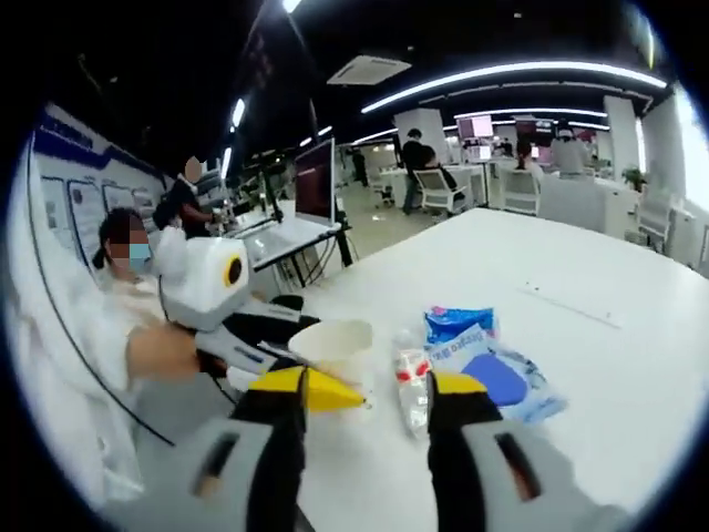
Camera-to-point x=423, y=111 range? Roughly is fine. 4.39 m
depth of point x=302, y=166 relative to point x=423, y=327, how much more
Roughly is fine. 0.31 m
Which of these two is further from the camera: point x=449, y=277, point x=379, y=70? point x=379, y=70
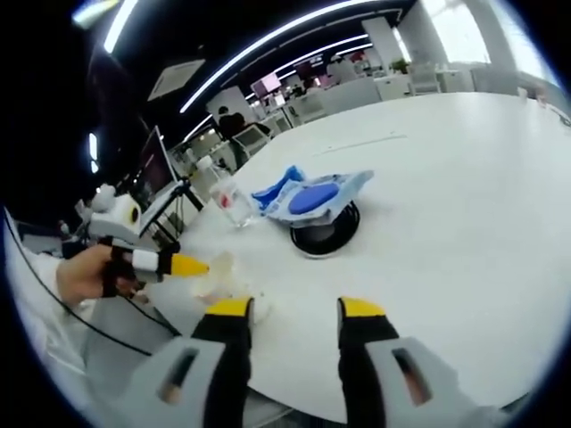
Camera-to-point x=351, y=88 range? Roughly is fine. 1.10 m
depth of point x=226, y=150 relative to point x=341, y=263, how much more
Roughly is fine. 3.87 m
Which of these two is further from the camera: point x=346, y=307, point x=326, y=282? point x=326, y=282
